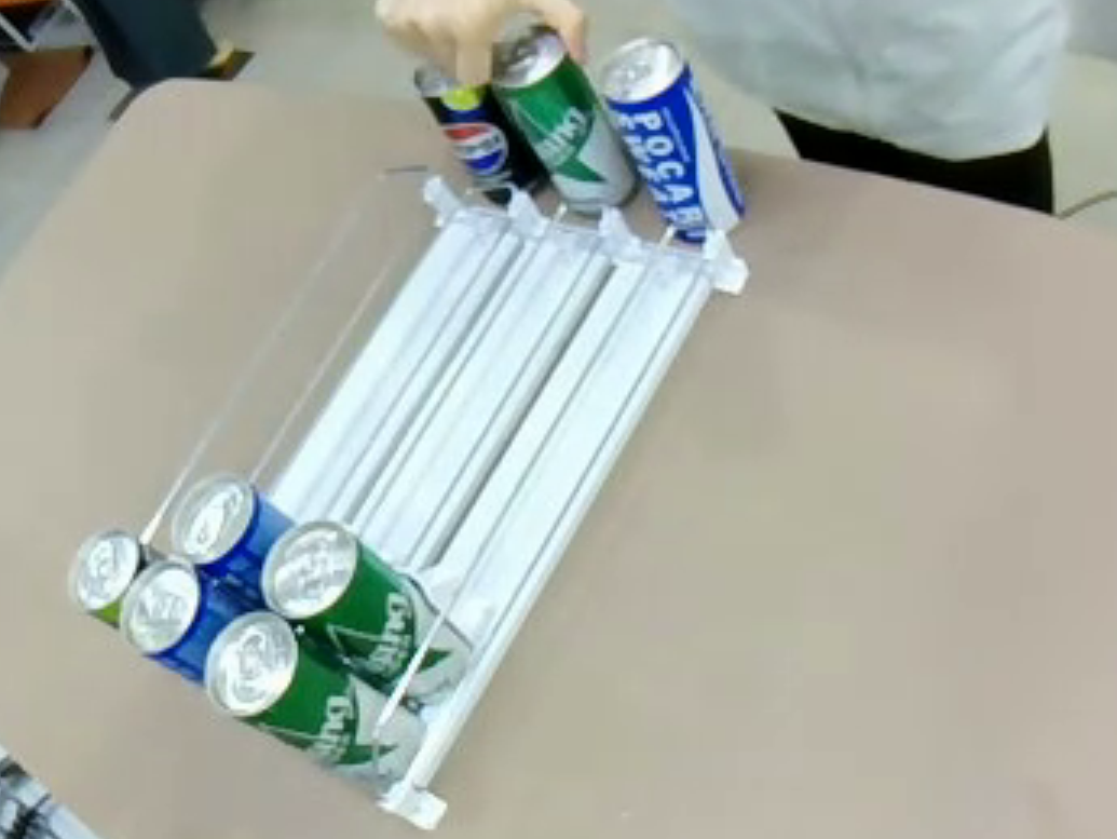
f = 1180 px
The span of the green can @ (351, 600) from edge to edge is 49 millimetres.
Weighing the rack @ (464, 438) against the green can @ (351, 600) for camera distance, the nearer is the green can.
